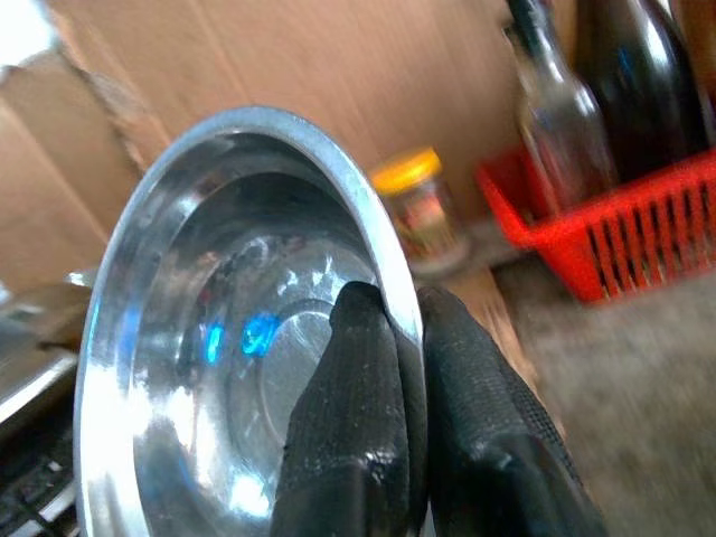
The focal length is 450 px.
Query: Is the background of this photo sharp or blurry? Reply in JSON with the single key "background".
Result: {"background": "blurry"}
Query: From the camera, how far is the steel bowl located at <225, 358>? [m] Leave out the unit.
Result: 0.176
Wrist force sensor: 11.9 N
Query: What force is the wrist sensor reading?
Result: The wrist force sensor reads 11.9 N.
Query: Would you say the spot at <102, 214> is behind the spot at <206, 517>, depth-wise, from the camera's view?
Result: Yes
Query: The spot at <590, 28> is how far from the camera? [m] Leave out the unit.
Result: 0.306
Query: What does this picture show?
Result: A black gripper holds a shiny metal bowl by its rim, with a red plastic basket of bottles, a yellow-lidded jar and cardboard in the background.
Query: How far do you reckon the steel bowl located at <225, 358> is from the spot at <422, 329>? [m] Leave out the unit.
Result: 0.119
